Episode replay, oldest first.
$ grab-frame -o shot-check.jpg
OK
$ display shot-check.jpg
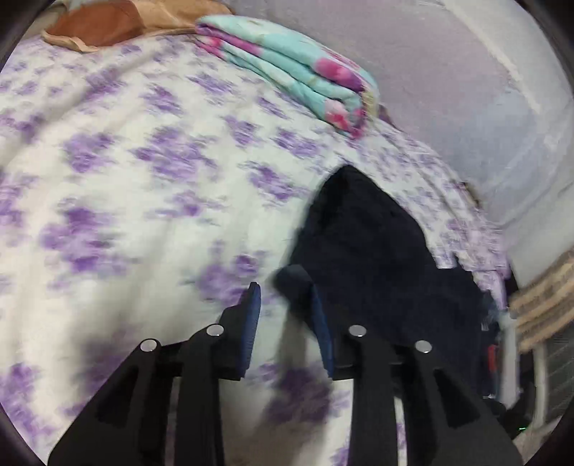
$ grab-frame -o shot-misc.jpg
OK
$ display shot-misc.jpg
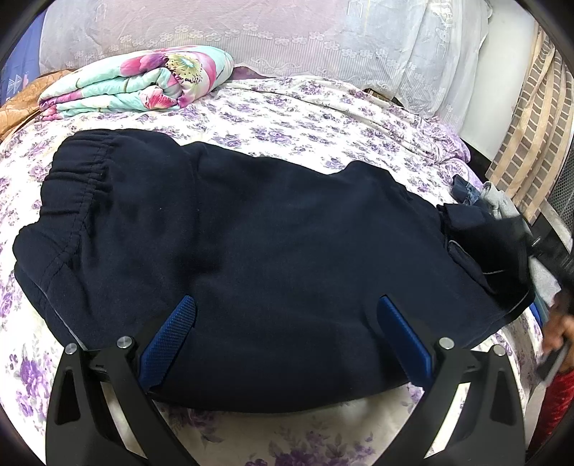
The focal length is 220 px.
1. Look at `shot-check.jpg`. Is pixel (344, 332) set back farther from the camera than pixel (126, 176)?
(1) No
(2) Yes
(1) No
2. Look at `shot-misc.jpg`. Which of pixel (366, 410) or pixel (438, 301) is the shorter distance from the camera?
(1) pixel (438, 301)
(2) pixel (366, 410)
(2) pixel (366, 410)
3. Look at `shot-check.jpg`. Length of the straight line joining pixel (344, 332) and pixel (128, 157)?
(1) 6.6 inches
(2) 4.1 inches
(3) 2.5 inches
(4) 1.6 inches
(1) 6.6 inches
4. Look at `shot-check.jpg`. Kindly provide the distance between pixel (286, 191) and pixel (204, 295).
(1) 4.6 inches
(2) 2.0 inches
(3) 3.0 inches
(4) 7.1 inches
(1) 4.6 inches
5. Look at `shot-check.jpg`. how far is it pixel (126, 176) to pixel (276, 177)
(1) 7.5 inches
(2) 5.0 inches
(2) 5.0 inches
